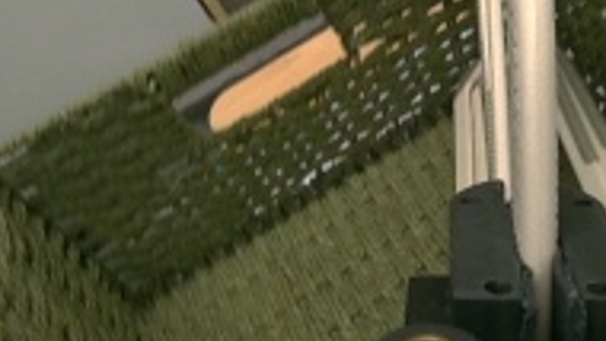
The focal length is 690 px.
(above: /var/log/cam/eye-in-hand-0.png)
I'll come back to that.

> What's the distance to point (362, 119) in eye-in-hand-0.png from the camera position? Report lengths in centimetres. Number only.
37.7
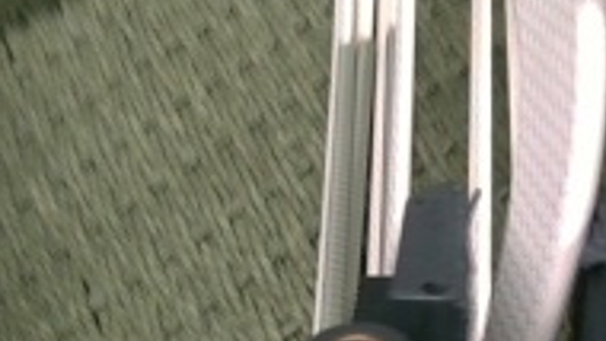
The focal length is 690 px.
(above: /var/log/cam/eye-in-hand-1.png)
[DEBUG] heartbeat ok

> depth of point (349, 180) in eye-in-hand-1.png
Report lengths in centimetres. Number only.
21.6
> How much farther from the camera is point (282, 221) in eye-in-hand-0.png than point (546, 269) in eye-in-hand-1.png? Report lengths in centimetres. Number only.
30.7
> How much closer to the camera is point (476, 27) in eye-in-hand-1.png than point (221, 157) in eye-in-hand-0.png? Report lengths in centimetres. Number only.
12.9
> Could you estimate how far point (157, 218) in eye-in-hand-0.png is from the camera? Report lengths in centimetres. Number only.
37.0
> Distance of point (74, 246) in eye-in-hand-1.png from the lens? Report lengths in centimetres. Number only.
25.3
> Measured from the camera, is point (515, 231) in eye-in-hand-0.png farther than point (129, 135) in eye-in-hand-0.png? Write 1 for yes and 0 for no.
0
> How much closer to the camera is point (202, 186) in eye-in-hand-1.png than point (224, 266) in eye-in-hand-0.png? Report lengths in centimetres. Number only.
14.5
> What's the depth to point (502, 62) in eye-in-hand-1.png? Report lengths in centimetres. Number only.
22.3
